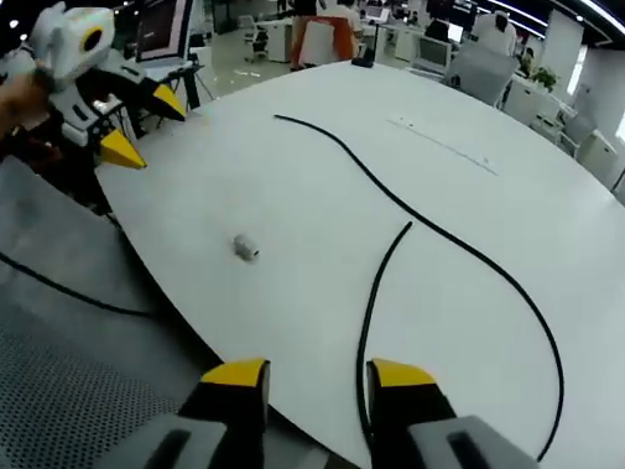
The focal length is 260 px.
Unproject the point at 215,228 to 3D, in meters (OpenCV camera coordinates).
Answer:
(-0.130, -0.009, 0.336)

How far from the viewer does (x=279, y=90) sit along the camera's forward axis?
0.684m

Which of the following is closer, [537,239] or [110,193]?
[537,239]

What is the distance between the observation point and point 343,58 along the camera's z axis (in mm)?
2230

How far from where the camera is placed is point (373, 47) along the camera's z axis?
2867mm

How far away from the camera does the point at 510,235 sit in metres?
0.332

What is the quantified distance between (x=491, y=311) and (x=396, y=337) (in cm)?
13.3

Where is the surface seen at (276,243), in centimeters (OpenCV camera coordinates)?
(-4.4, 1.0, 31.9)

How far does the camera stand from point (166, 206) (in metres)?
0.365

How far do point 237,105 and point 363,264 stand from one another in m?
0.555

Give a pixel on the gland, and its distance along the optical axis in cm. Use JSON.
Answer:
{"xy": [245, 245], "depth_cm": 30.6}

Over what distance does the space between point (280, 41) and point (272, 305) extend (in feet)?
15.690

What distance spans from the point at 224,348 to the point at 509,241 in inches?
16.51

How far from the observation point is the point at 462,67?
1.097 m

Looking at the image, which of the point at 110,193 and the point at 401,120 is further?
the point at 401,120

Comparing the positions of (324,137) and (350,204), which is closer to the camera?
(350,204)

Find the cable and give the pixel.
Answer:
[427, 223]

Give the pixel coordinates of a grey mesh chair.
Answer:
(62, 357)

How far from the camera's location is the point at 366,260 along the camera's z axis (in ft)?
0.993

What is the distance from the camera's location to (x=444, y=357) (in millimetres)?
223
